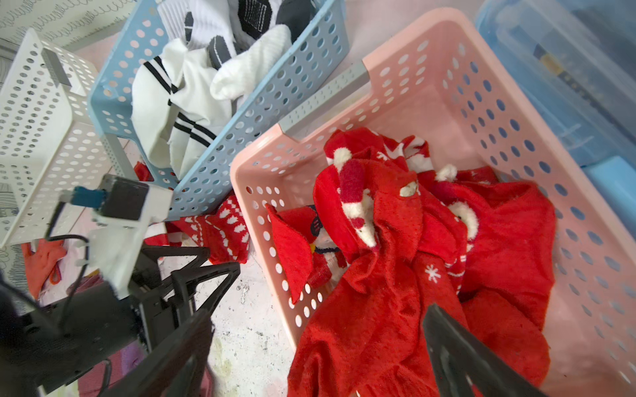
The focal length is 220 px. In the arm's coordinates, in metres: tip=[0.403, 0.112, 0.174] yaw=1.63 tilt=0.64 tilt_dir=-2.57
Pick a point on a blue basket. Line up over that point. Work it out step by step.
Blue basket: at (303, 68)
Where the gripper would land: (354, 271)
Offset right in the image ≈ -0.047 m
Offset up in the image ≈ 0.172 m
Image right, in the arm's axes = (cos(yaw), sin(yaw)) = (cos(1.63), sin(1.63)) = (-0.059, 0.998)
Image up, in the arm's axes = (-sin(yaw), cos(yaw)) = (-0.998, -0.059)
Move = offset right × image right + offset up × image up = -0.047 × (-0.059, 0.998) + 0.172 × (-0.998, -0.059) = (-0.169, -0.057) m
Goal = tip + move = (0.403, 0.112) + (-0.169, -0.057) = (0.234, 0.055) m
Distance to move = √((-0.169)² + (-0.057)²) = 0.178 m
Already lined up (within 0.02 m)? 0.178 ≥ 0.02, so no
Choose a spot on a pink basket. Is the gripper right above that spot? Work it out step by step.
Pink basket: at (445, 94)
Where the gripper would land: (354, 271)
Offset right in the image ≈ 0.078 m
Offset up in the image ≈ 0.148 m
Image right, in the arm's axes = (cos(yaw), sin(yaw)) = (cos(1.63), sin(1.63)) = (-0.059, 0.998)
Image up, in the arm's axes = (-sin(yaw), cos(yaw)) = (-0.998, -0.059)
Move = offset right × image right + offset up × image up = 0.078 × (-0.059, 0.998) + 0.148 × (-0.998, -0.059) = (-0.152, 0.069) m
Goal = tip + move = (0.403, 0.112) + (-0.152, 0.069) = (0.251, 0.181) m
Distance to move = √((-0.152)² + 0.069²) = 0.167 m
Lined up (within 0.02 m)? 0.167 ≥ 0.02, so no
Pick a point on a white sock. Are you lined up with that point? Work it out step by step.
White sock: at (243, 70)
Where the gripper would land: (354, 271)
Offset right in the image ≈ -0.089 m
Offset up in the image ≈ 0.159 m
Image right, in the arm's axes = (cos(yaw), sin(yaw)) = (cos(1.63), sin(1.63)) = (-0.059, 0.998)
Image up, in the arm's axes = (-sin(yaw), cos(yaw)) = (-0.998, -0.059)
Move = offset right × image right + offset up × image up = -0.089 × (-0.059, 0.998) + 0.159 × (-0.998, -0.059) = (-0.153, -0.098) m
Goal = tip + move = (0.403, 0.112) + (-0.153, -0.098) = (0.250, 0.014) m
Distance to move = √((-0.153)² + (-0.098)²) = 0.182 m
Lined up (within 0.02 m)? 0.182 ≥ 0.02, so no
